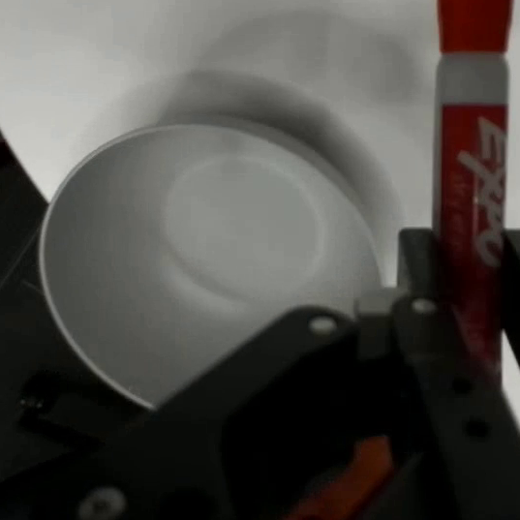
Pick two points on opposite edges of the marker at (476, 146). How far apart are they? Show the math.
True size ≈ 1.5 cm
Edge pixels: (436, 145), (506, 148)
Size in the image = √((506 − 436)² + (148 − 145)²) = 70 px
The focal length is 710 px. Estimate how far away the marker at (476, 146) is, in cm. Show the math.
Distance from the camera = focal length × true size / size in the image = 710 × 1.5 / 70 = 15.2 cm
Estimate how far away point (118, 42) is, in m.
0.36
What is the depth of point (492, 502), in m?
0.07
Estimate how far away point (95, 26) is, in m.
0.36
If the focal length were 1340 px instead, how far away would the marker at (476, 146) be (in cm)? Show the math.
Distance from the camera = focal length × true size / size in the image = 1340 × 1.5 / 70 = 28.7 cm
